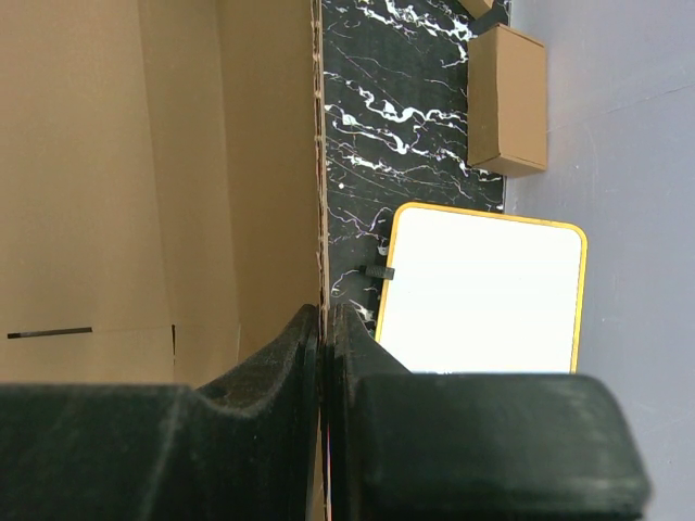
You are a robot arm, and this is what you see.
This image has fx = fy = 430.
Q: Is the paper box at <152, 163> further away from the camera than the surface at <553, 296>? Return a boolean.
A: false
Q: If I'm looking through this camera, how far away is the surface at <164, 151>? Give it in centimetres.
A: 31.3 centimetres
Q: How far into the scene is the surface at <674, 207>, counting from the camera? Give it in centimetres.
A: 44.6 centimetres
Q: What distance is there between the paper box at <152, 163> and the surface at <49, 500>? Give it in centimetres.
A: 32.4 centimetres
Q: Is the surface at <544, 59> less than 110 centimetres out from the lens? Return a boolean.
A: true
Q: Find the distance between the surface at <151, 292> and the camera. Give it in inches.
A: 13.2 inches
